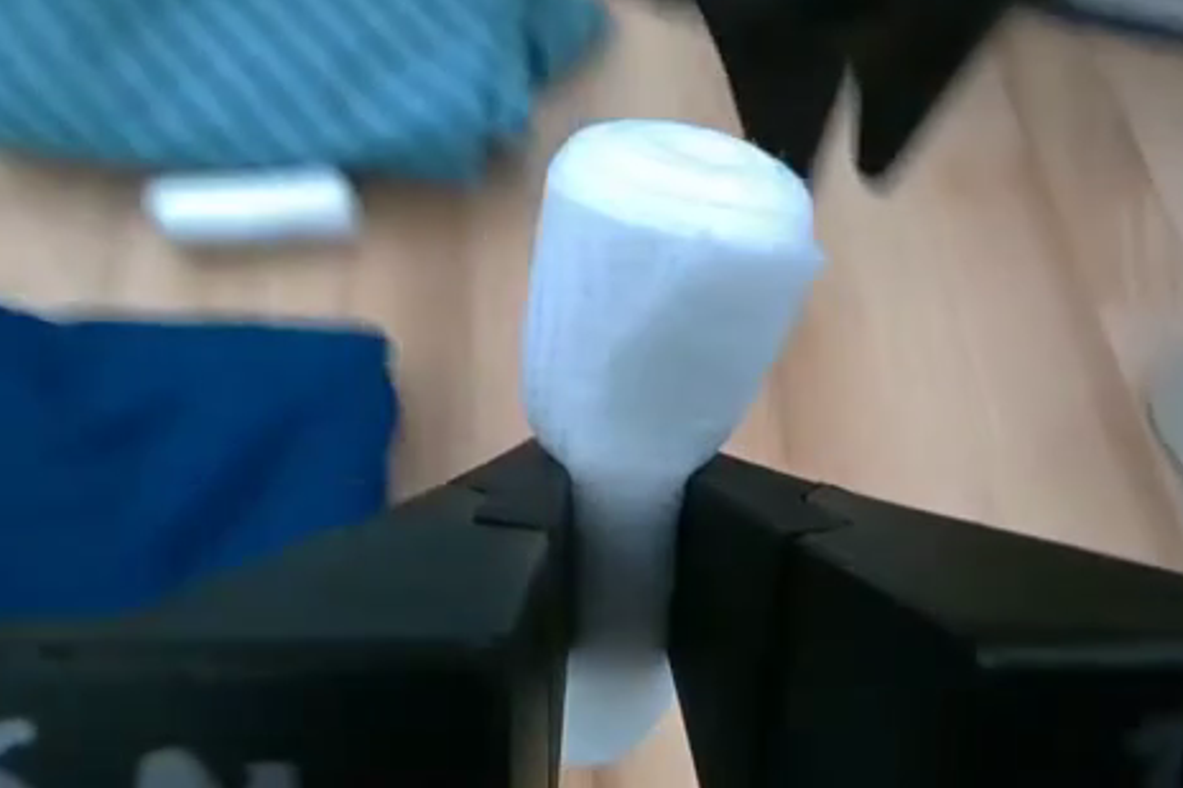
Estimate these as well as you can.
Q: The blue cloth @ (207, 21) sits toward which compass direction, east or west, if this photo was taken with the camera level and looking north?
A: west
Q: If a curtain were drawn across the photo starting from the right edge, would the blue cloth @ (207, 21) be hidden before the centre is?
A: no
